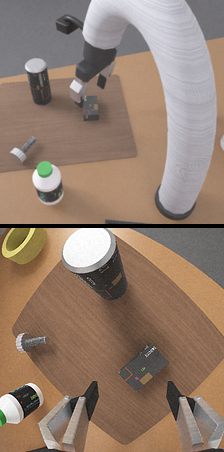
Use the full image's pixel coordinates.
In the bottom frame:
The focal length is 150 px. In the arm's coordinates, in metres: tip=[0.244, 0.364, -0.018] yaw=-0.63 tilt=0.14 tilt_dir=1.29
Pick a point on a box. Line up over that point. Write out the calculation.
Box: at (143, 367)
Going straight down, the gripper lands at: (134, 375)
Gap right in the picture ~ 0.013 m
Gap up in the picture ~ 0.012 m
Picture right, in the arm's axes = (cos(yaw), sin(yaw)) = (cos(-0.63), sin(-0.63)) = (0.808, -0.589)
Picture up, in the arm's axes = (-sin(yaw), cos(yaw)) = (0.589, 0.808)
Move = gap right * picture right + gap up * picture up = 0.013 * (0.808, -0.589) + 0.012 * (0.589, 0.808) = (0.018, 0.002) m
New position = tip + move = (0.244, 0.364) + (0.018, 0.002) = (0.262, 0.366) m
Distance to move = sqrt(0.018**2 + 0.002**2) = 0.018 m
Lined up already (within 0.02 m)? 0.018 < 0.02, so yes
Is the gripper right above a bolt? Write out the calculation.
Bolt: at (27, 342)
Going straight down, the gripper lands at: (134, 375)
Gap right in the picture ~ -0.199 m
Gap up in the picture ~ 0.048 m
Picture right, in the arm's axes = (cos(yaw), sin(yaw)) = (cos(-0.63), sin(-0.63)) = (0.808, -0.589)
Picture up, in the arm's axes = (-sin(yaw), cos(yaw)) = (0.589, 0.808)
Move = gap right * picture right + gap up * picture up = -0.199 * (0.808, -0.589) + 0.048 * (0.589, 0.808) = (-0.133, 0.156) m
New position = tip + move = (0.244, 0.364) + (-0.133, 0.156) = (0.111, 0.520) m
Distance to move = sqrt((-0.133)**2 + 0.156**2) = 0.205 m
Lined up (within 0.02 m)? 0.205 >= 0.02, so no
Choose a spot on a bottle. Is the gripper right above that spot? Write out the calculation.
Bottle: at (17, 404)
Going straight down, the gripper lands at: (134, 375)
Gap right in the picture ~ -0.201 m
Gap up in the picture ~ -0.057 m
Picture right, in the arm's axes = (cos(yaw), sin(yaw)) = (cos(-0.63), sin(-0.63)) = (0.808, -0.589)
Picture up, in the arm's axes = (-sin(yaw), cos(yaw)) = (0.589, 0.808)
Move = gap right * picture right + gap up * picture up = -0.201 * (0.808, -0.589) + (-0.057) * (0.589, 0.808) = (-0.196, 0.072) m
New position = tip + move = (0.244, 0.364) + (-0.196, 0.072) = (0.048, 0.436) m
Distance to move = sqrt((-0.196)**2 + 0.072**2) = 0.209 m
Lined up (within 0.02 m)? 0.209 >= 0.02, so no
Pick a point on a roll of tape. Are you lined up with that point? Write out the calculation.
Roll of tape: at (27, 247)
Going straight down, the gripper lands at: (134, 375)
Gap right in the picture ~ -0.215 m
Gap up in the picture ~ 0.238 m
Picture right, in the arm's axes = (cos(yaw), sin(yaw)) = (cos(-0.63), sin(-0.63)) = (0.808, -0.589)
Picture up, in the arm's axes = (-sin(yaw), cos(yaw)) = (0.589, 0.808)
Move = gap right * picture right + gap up * picture up = -0.215 * (0.808, -0.589) + 0.238 * (0.589, 0.808) = (-0.034, 0.319) m
New position = tip + move = (0.244, 0.364) + (-0.034, 0.319) = (0.210, 0.683) m
Distance to move = sqrt((-0.034)**2 + 0.319**2) = 0.321 m
Lined up (within 0.02 m)? 0.321 >= 0.02, so no
